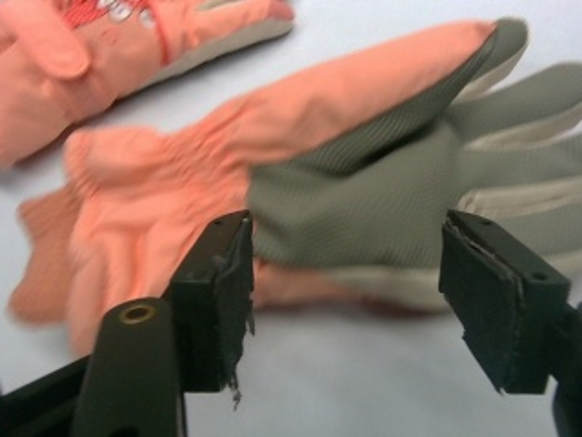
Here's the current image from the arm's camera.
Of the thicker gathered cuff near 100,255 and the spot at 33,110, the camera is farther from the spot at 33,110.
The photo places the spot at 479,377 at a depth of 135 mm.
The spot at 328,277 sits 130 mm from the camera.
